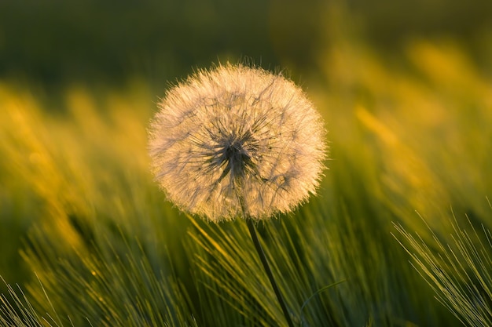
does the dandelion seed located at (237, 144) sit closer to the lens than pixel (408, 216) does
Yes.
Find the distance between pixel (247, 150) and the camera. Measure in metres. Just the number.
0.40
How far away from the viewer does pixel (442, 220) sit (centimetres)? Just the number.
50
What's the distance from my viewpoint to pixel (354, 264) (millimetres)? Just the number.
487
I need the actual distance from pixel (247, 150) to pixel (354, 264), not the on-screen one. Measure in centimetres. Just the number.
12
